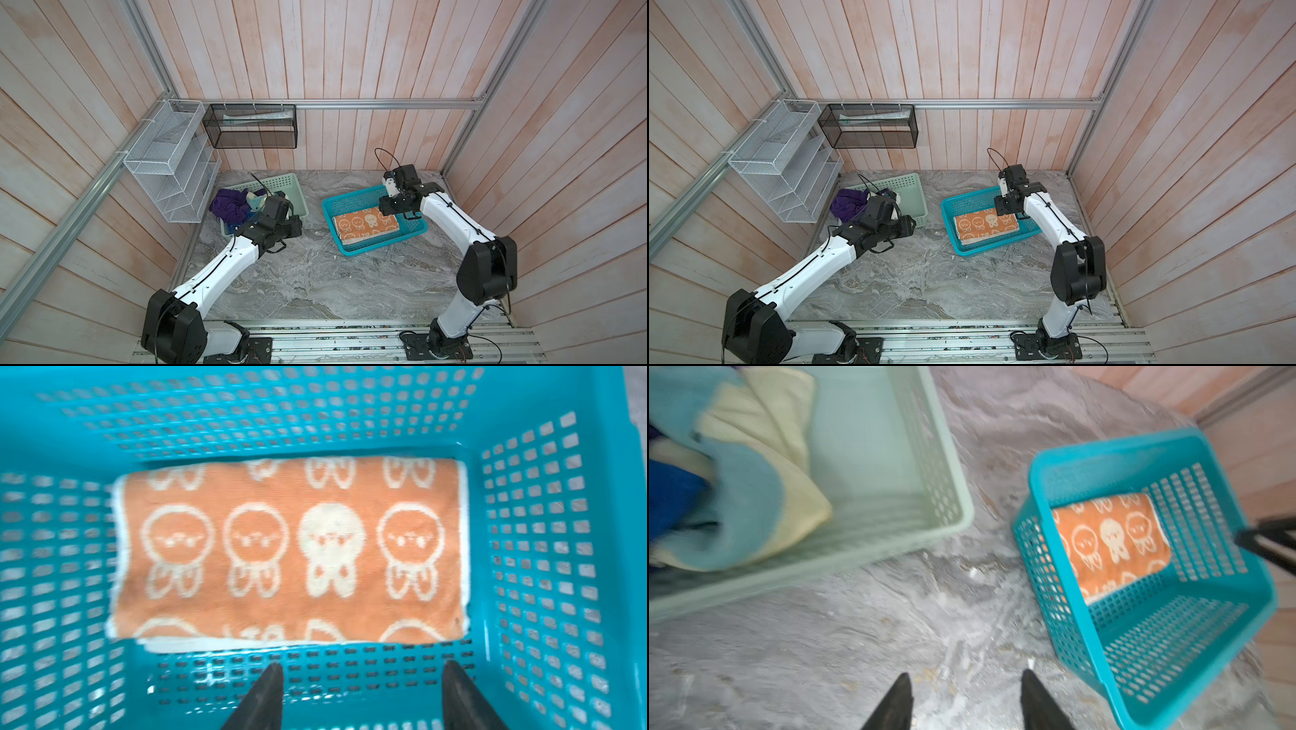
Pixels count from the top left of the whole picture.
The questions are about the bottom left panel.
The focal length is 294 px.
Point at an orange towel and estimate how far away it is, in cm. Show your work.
Location: (288, 549)
Edges: (124, 558), (466, 547)
Span in the image = √((466 − 124)² + (558 − 547)²) = 342 px
True span ≈ 25.1 cm
Depth = focal length × true span ÷ span in the image = 294 × 25.1 ÷ 342 = 21.6 cm
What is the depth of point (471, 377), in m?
0.170
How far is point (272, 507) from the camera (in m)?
0.223
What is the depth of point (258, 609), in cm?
21.7
